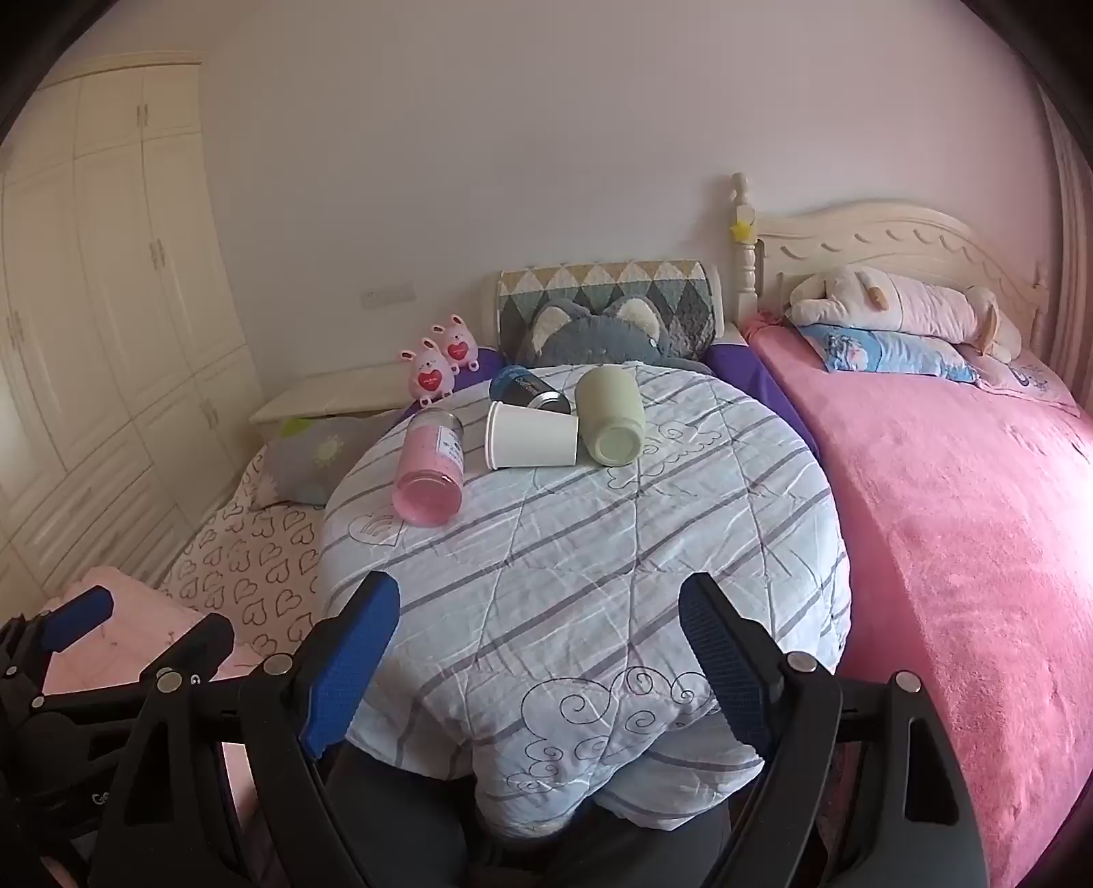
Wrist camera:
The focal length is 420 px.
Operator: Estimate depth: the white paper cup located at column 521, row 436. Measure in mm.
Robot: 423 millimetres
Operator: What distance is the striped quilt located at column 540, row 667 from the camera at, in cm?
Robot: 26.0 centimetres
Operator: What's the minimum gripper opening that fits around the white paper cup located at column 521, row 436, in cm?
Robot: 5.9 centimetres
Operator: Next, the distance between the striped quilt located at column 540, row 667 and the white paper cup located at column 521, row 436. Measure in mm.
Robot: 233 millimetres
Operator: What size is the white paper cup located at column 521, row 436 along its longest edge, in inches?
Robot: 3.6 inches
